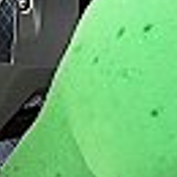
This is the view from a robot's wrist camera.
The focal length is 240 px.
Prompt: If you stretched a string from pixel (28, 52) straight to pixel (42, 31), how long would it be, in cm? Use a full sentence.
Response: From pixel (28, 52) to pixel (42, 31) it is 7.3 centimeters.

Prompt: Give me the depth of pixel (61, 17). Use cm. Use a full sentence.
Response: Relative to the camera, pixel (61, 17) sits at a depth of 59.3 centimeters.

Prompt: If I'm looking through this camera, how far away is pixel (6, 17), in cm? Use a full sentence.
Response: The estimated depth of pixel (6, 17) from the camera is 101.5 centimeters.

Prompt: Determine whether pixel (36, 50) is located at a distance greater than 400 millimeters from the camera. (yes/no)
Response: yes

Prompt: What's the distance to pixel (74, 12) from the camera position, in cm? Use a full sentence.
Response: In camera coordinates, pixel (74, 12) has a depth of 57.1 centimeters.

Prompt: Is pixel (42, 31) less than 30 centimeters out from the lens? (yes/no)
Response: no

